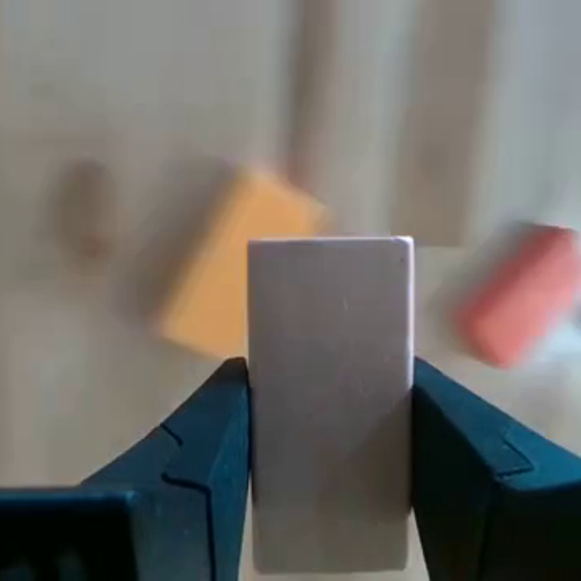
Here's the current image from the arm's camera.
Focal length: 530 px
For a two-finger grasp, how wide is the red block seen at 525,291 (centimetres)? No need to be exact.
4
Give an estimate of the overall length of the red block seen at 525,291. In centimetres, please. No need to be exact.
7
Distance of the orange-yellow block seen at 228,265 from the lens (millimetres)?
169
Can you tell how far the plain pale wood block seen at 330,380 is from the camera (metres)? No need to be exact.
0.09
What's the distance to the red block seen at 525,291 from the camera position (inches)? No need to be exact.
9
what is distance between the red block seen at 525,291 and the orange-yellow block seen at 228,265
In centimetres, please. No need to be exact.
13
